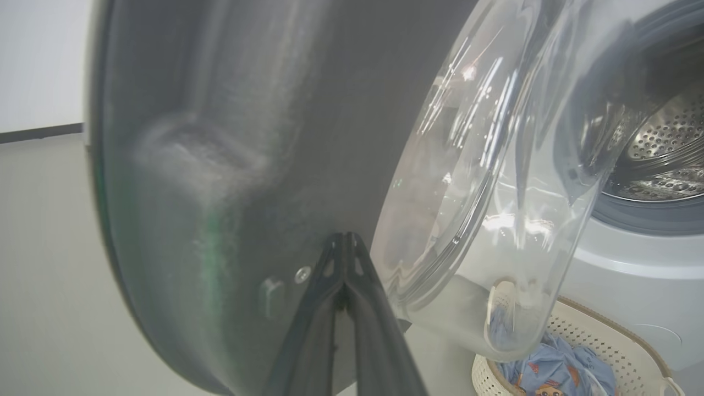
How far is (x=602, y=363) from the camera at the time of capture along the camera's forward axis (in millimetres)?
442

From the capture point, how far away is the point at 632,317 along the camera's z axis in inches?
17.96

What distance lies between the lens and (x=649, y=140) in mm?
351

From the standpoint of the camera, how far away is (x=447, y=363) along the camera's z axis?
0.527m

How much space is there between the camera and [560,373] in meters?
0.440

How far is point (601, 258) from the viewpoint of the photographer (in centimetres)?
44.3

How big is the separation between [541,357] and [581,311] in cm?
11.1

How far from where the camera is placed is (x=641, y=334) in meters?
0.461

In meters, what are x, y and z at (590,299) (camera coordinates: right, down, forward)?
(0.449, 0.195, 0.486)

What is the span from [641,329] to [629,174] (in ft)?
1.017

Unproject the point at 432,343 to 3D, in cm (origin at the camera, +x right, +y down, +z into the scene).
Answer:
(17.1, 30.5, 55.2)

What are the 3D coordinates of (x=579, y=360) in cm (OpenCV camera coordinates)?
(39.8, 28.7, 44.9)

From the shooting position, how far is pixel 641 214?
0.385 metres

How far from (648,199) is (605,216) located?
5.8cm

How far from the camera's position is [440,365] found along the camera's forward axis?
52.6cm

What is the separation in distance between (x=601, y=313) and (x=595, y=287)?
6.6 centimetres
